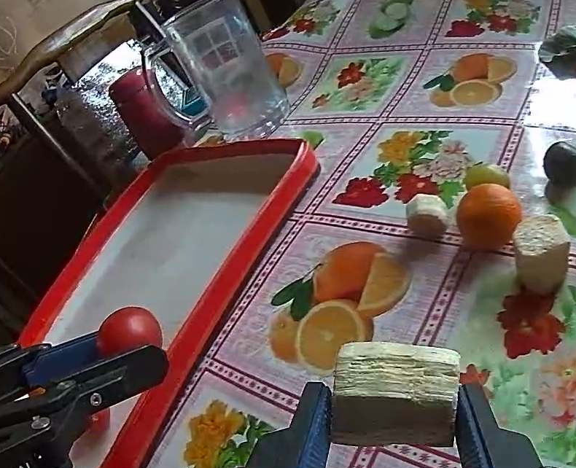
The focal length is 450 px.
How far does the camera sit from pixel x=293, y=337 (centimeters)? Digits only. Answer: 24.8
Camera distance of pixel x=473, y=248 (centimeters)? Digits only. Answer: 23.4
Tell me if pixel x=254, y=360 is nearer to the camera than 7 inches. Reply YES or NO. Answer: NO
